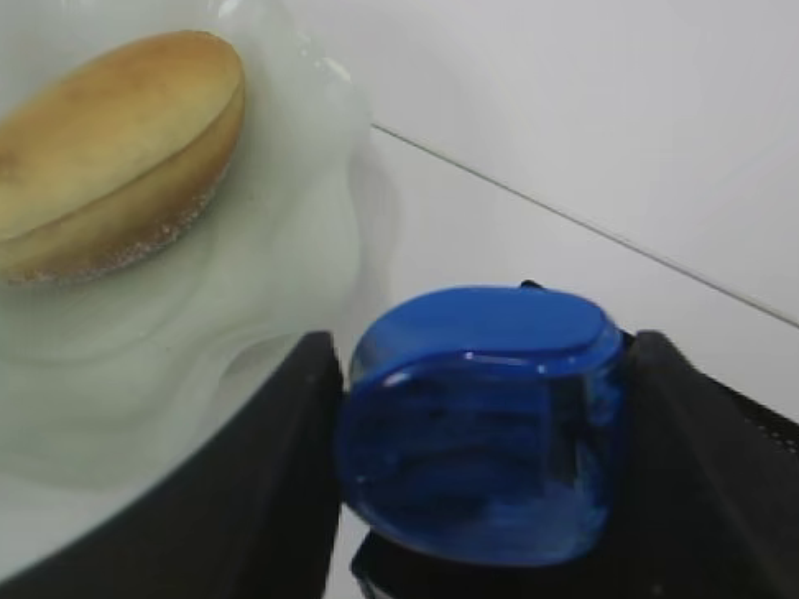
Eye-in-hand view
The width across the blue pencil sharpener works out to 1.4 inches.
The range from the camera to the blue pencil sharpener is 4.2 inches.
